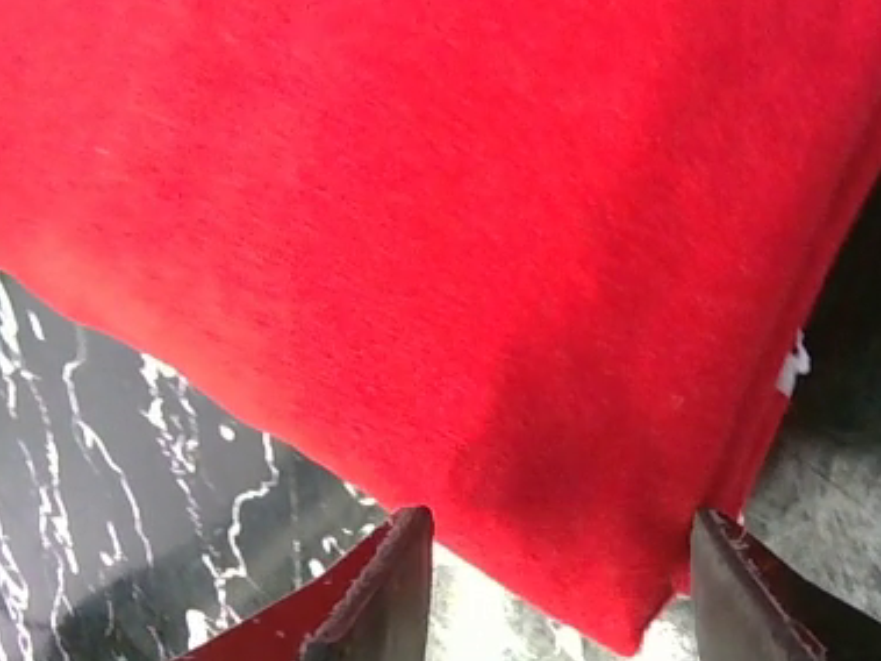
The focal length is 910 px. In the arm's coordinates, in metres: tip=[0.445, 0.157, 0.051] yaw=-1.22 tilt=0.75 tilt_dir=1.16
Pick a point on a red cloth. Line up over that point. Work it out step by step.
Red cloth: pixel (470, 150)
Going straight down, the gripper lands at: (576, 511)
Error right in the image ≈ -0.022 m
Error up in the image ≈ 0.057 m
Image right, in the arm's axes = (cos(yaw), sin(yaw)) = (cos(-1.22), sin(-1.22)) = (0.344, -0.939)
Image up, in the arm's axes = (-sin(yaw), cos(yaw)) = (0.939, 0.344)
Move = error right × image right + error up × image up = -0.022 × (0.344, -0.939) + 0.057 × (0.939, 0.344) = (0.046, 0.040) m
Goal = tip + move = (0.445, 0.157) + (0.046, 0.040) = (0.491, 0.197) m
Length of the move = √(0.046² + 0.040²) = 0.061 m
Lined up before the move (within 0.02 m)? 0.061 ≥ 0.02, so no
